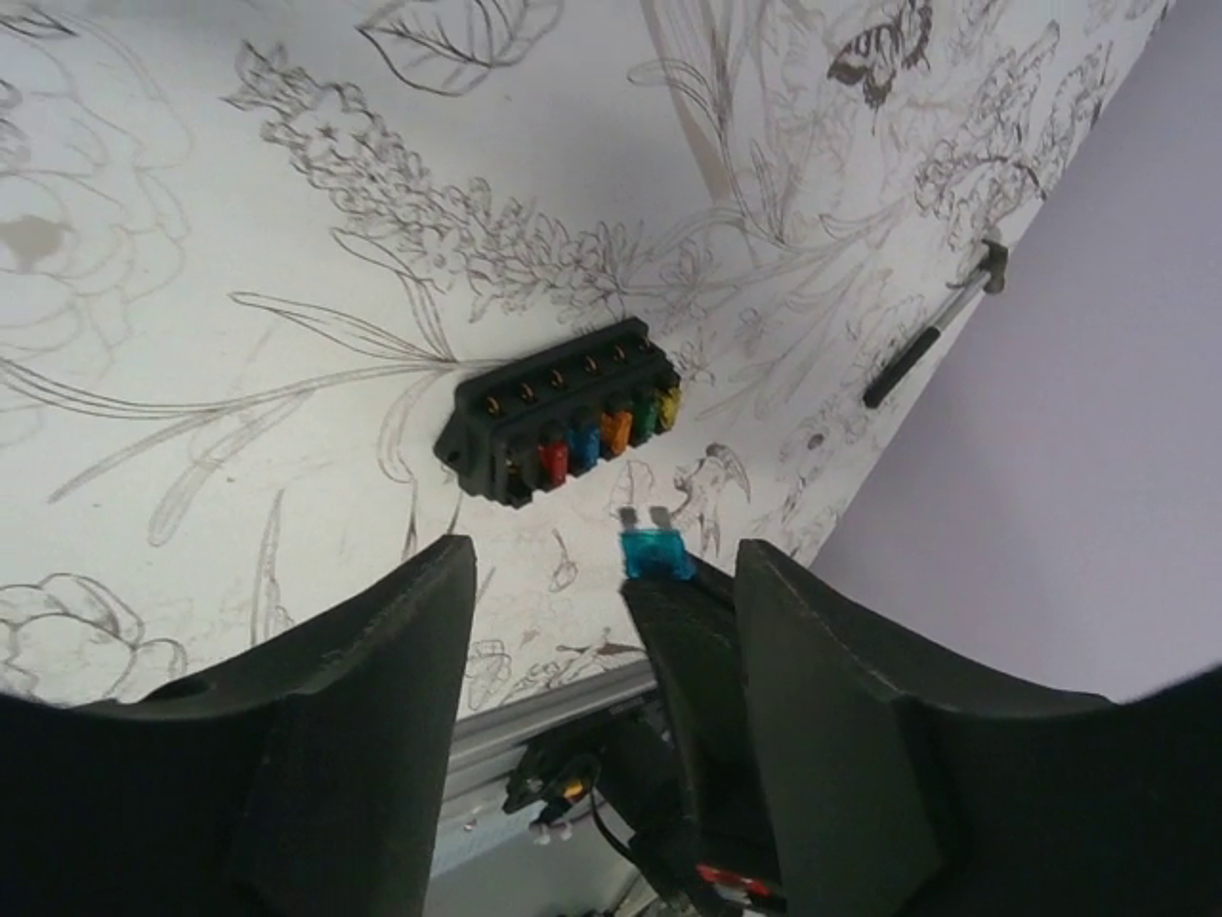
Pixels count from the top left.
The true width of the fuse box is 2.1 inches.
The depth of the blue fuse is 7.5 inches.
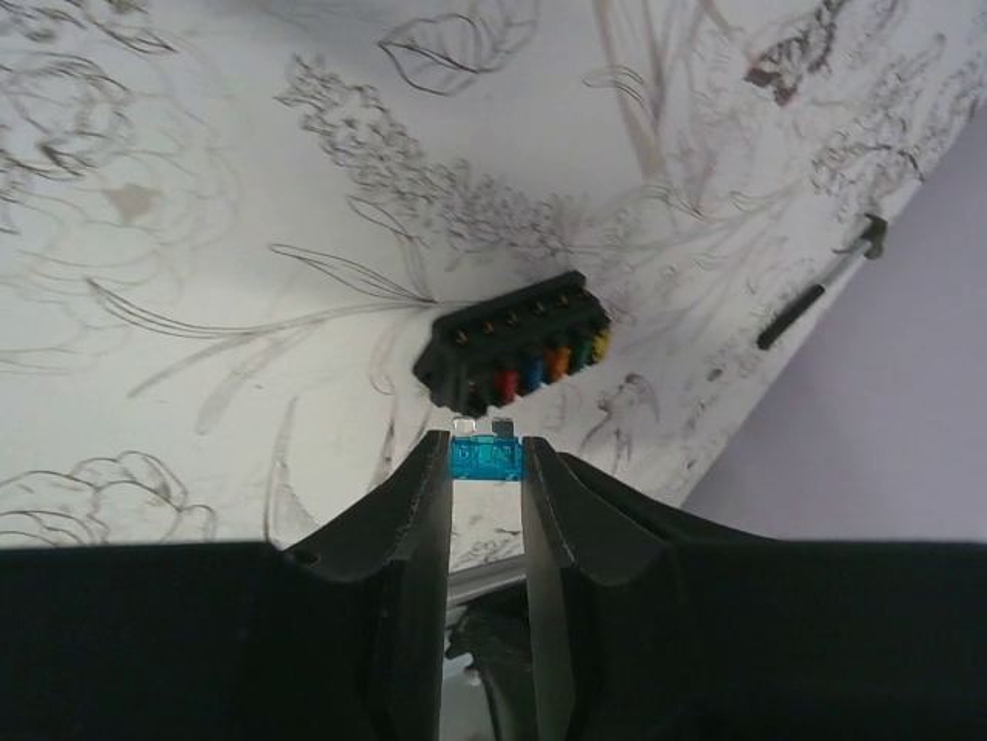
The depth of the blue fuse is 5.2 inches.
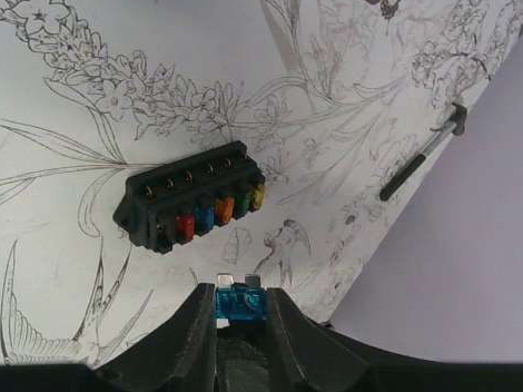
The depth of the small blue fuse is 5.8 inches.
